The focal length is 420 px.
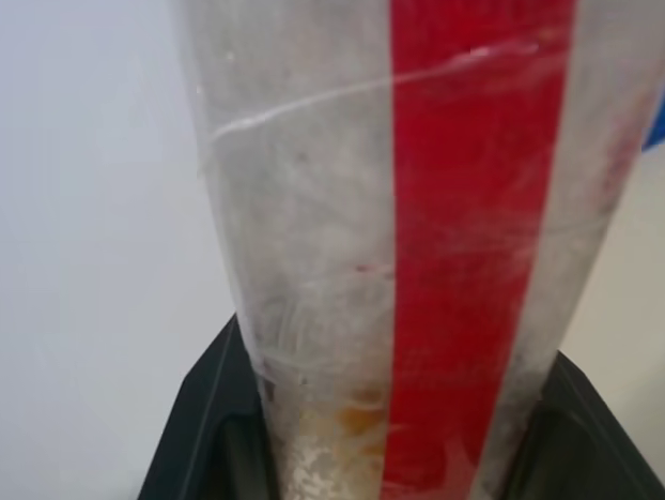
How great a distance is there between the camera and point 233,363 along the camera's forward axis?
0.070 metres

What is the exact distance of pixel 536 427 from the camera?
0.067 metres

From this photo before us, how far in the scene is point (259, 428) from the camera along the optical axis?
2.55 inches

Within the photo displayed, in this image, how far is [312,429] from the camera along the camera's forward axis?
64 mm

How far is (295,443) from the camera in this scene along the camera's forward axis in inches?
2.54
